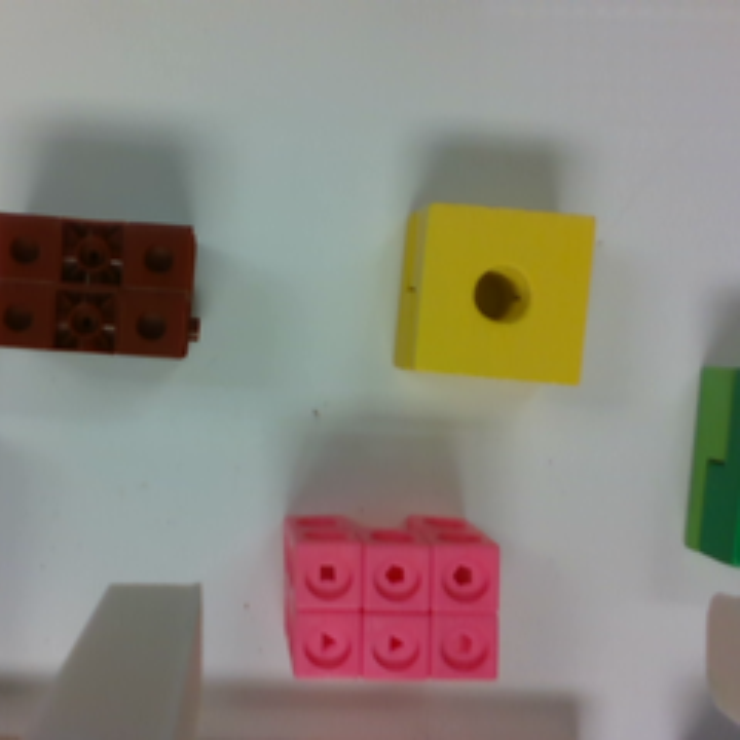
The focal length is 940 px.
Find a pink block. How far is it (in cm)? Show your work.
Position in the image: (396, 639)
Endpoints: (365, 647), (430, 647)
Size in the image = 430 - 365 = 65 px
Actual size: about 1.9 cm
Distance from the camera = focal length * actual size / size in the image = 940 * 1.9 / 65 = 27.5 cm
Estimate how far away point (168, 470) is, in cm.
30.9
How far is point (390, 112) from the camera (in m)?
0.307
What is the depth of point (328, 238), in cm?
30.8
